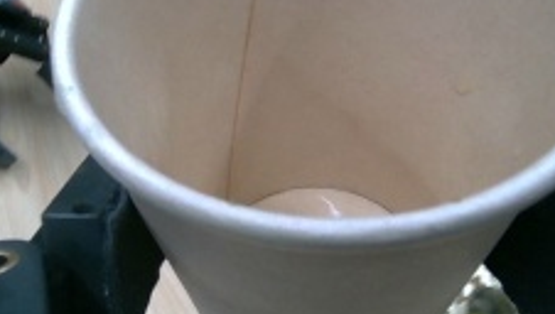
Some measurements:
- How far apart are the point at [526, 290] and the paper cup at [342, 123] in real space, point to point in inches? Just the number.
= 2.6
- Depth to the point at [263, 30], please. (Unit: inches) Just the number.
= 4.4
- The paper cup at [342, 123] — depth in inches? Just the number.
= 5.5
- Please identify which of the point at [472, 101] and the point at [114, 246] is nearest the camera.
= point at [114, 246]
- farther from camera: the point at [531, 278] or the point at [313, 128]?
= point at [313, 128]
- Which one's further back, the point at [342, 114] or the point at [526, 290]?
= point at [342, 114]
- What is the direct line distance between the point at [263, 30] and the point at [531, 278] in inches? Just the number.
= 2.7
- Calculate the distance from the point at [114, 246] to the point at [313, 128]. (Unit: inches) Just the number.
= 3.2
